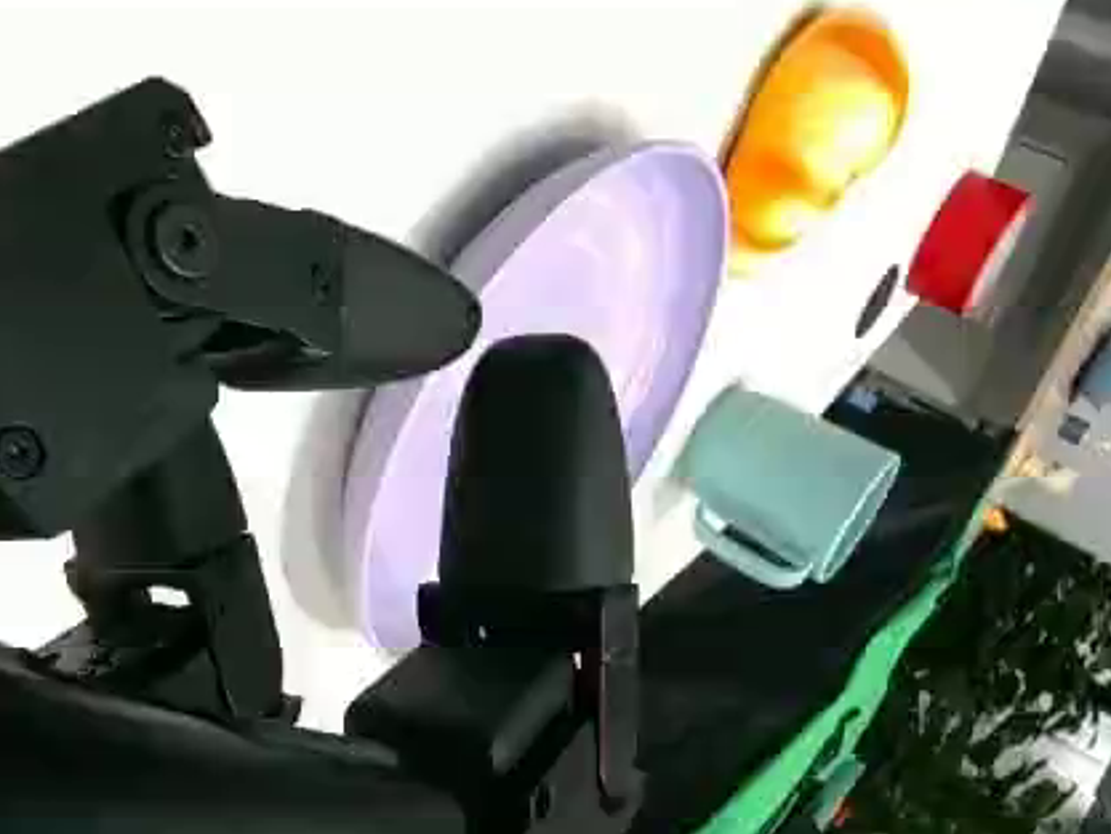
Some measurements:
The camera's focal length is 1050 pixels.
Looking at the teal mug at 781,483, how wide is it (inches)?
4 inches
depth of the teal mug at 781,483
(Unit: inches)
21 inches
